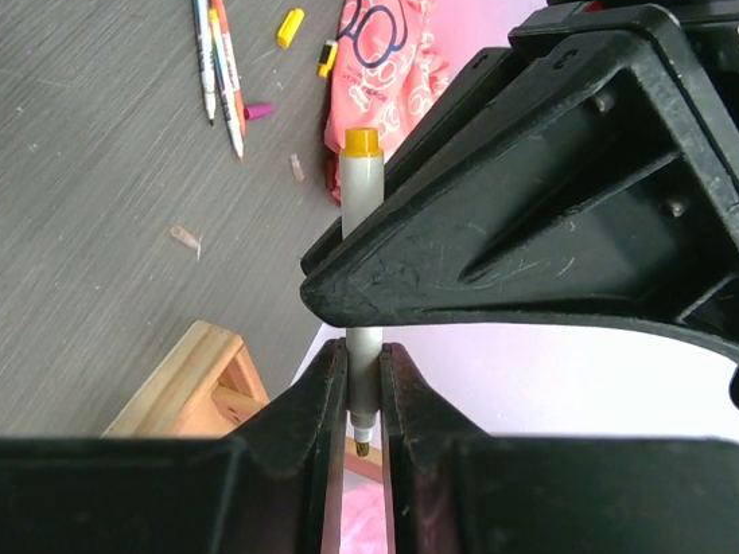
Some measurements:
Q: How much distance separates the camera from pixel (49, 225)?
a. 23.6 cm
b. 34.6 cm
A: b. 34.6 cm
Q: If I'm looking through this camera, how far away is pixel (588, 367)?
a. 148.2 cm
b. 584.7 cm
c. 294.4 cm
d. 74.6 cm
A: d. 74.6 cm
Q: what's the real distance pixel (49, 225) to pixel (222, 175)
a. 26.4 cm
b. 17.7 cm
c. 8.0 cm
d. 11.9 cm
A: b. 17.7 cm
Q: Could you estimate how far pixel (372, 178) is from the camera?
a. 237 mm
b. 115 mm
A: b. 115 mm
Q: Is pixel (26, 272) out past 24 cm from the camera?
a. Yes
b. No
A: a. Yes
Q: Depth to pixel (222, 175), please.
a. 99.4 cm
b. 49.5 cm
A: b. 49.5 cm
